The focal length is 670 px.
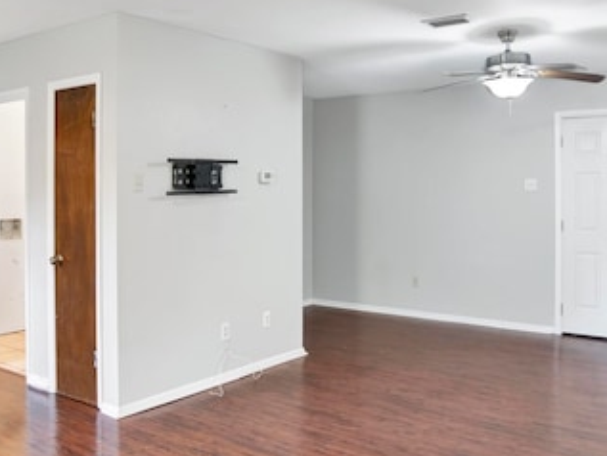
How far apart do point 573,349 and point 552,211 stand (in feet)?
4.39

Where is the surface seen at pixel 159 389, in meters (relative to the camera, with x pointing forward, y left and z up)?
(4.43, 0.94, -1.06)

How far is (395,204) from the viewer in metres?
7.55

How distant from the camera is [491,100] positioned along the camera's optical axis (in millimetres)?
6817

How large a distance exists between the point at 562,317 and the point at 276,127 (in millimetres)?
3412

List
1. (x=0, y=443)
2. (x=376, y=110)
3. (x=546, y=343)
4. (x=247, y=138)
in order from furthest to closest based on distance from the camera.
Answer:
(x=376, y=110) > (x=546, y=343) > (x=247, y=138) > (x=0, y=443)

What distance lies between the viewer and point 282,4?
3881mm

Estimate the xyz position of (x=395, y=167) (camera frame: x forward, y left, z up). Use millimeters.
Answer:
(7508, -1016, 675)

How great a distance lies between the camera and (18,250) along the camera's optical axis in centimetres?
662

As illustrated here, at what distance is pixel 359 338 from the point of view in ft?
21.3

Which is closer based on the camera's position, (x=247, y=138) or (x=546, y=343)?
(x=247, y=138)

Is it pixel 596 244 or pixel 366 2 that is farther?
pixel 596 244

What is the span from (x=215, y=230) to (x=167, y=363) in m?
0.97

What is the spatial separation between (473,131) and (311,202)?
2.18m

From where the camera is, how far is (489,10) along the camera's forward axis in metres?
4.04

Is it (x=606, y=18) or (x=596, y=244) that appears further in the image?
(x=596, y=244)

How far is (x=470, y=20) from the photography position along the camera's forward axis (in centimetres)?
426

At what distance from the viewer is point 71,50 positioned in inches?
172

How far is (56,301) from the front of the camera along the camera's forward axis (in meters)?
4.62

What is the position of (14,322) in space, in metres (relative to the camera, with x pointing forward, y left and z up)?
(6.60, 2.85, -0.93)

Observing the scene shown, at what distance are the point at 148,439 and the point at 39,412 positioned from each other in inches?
37.1

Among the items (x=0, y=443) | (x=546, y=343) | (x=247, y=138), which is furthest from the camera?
(x=546, y=343)

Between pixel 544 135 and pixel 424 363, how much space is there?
8.59 ft
